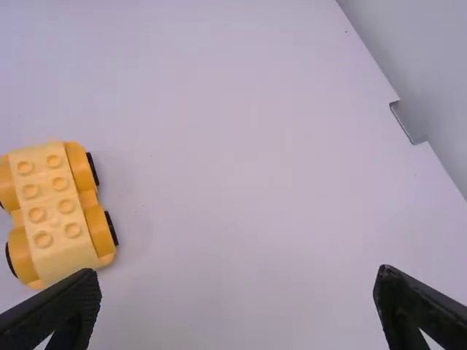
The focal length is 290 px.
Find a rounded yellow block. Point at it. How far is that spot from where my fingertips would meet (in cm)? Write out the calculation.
Where the fingertips would meet: at (236, 283), depth ≈ 9.5 cm
Rounded yellow block: at (75, 151), depth ≈ 19.7 cm
Forward = object depth - fingertip depth = 19.7 - 9.5 = 10.2 cm
Right of the fingertips ≈ -11.1 cm
Down from the fingertips ≈ -5.4 cm
Straight-line distance = √(forward² + right² + down²) = √(10.2² + (-11.1)² + (-5.4)²) = 16.0 cm
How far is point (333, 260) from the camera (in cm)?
26.8
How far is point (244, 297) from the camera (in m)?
0.23
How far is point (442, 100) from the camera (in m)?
0.37
